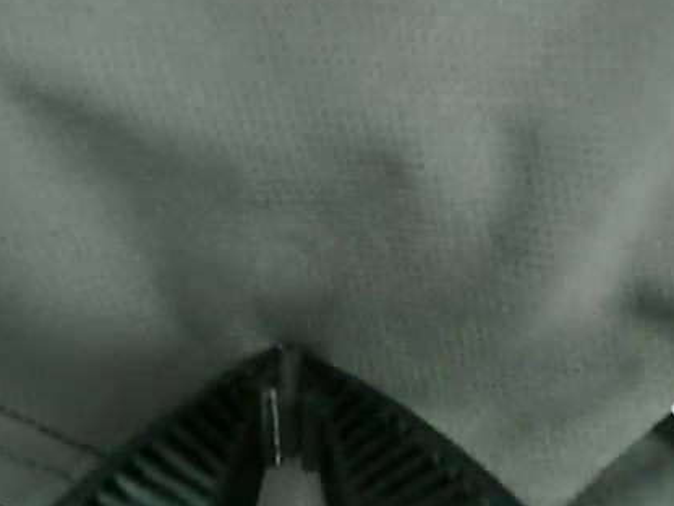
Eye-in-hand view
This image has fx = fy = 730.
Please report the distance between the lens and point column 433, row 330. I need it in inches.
4.8in from the camera.
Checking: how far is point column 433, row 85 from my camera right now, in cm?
It's 10.8cm away.
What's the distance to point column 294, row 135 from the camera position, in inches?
4.4in or so.
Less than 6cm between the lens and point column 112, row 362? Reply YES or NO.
NO.
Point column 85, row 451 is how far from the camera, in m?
0.130m or so.
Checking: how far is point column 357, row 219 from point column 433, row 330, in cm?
Looks like 2.3cm.
